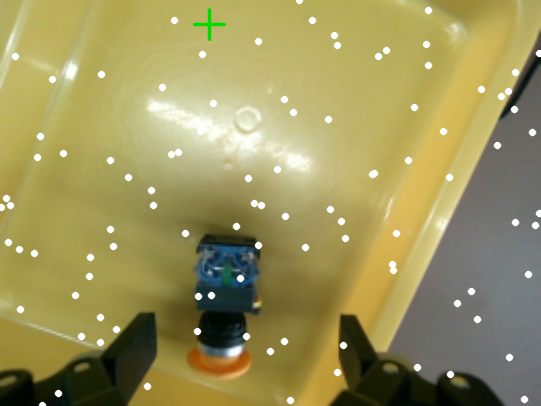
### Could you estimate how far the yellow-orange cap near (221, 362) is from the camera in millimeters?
190 mm

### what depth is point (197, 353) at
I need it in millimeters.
197 mm

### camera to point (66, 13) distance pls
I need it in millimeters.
178 mm

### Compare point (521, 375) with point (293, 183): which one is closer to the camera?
point (293, 183)

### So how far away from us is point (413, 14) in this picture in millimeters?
204 mm

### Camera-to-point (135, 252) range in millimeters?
205 mm

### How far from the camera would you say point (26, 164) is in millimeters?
191 mm

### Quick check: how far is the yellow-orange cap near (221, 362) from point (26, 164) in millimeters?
163 mm

